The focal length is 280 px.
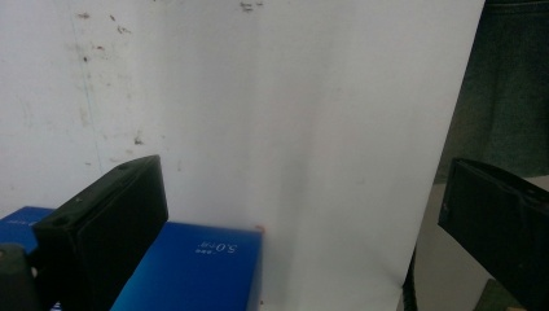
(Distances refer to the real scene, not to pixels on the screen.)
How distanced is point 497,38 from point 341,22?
0.836 ft

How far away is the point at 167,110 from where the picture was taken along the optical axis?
234mm

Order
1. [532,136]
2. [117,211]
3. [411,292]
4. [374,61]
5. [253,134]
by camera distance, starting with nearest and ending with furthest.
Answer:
[117,211]
[374,61]
[253,134]
[411,292]
[532,136]

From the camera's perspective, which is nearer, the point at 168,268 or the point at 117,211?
the point at 117,211

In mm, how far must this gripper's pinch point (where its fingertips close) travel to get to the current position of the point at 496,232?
64

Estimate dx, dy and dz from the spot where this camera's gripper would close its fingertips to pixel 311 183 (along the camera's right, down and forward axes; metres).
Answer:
(0.022, 0.017, 0.133)

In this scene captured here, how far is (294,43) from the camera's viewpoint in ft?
0.681

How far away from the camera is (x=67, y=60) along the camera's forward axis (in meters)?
0.226

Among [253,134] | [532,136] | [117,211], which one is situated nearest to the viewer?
[117,211]

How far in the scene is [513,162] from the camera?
0.374 m

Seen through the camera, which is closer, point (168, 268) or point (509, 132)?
point (168, 268)

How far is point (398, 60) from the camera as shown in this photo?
206 mm

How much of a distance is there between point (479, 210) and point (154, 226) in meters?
0.093

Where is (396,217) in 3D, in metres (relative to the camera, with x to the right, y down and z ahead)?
(0.110, 0.055, 0.252)

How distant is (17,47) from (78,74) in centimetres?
5.1

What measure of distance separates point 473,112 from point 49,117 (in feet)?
1.565

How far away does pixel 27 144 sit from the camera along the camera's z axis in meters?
0.257

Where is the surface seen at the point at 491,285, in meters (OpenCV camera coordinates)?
(0.802, 0.481, 1.032)

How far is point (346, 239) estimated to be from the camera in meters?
0.264

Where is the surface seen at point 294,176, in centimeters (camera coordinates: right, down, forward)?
(1.7, 1.8, 24.6)

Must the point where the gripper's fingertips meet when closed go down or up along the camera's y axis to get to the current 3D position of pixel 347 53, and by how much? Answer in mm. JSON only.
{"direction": "up", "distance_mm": 83}

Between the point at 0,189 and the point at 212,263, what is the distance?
0.768 ft

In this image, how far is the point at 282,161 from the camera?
241 mm

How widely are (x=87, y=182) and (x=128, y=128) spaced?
74mm

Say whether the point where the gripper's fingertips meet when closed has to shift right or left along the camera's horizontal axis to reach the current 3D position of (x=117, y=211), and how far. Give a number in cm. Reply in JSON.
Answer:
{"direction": "left", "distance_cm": 4.8}

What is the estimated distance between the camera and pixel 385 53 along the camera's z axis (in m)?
0.205

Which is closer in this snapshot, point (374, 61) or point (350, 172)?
point (374, 61)
